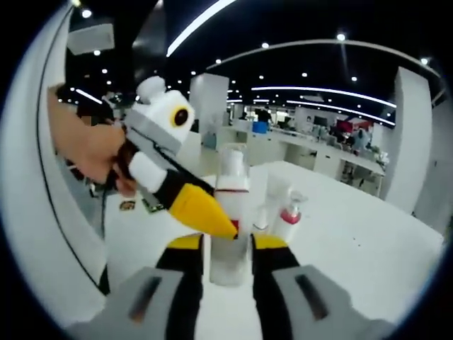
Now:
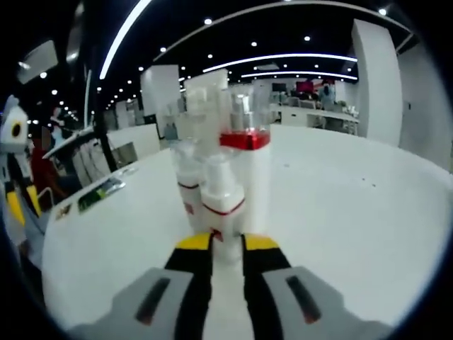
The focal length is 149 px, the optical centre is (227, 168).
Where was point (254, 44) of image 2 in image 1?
[304, 74]
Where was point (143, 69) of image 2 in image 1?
[195, 73]
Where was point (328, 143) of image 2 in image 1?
[344, 200]
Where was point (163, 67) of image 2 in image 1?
[215, 77]
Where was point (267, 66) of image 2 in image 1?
[313, 98]
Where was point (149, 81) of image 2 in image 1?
[199, 87]
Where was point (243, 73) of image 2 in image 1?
[289, 99]
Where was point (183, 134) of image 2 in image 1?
[221, 147]
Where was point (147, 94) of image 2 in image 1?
[195, 99]
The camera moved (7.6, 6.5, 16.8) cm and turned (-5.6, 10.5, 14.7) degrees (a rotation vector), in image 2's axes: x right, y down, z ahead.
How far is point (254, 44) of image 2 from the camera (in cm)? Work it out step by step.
Match in image 1: (304, 74)
Lens distortion: too large to triangulate
Depth by eye ≈ 300.6 cm
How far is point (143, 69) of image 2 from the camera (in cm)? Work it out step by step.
Match in image 1: (195, 73)
Lens distortion: too large to triangulate
Depth by eye ≈ 341.4 cm
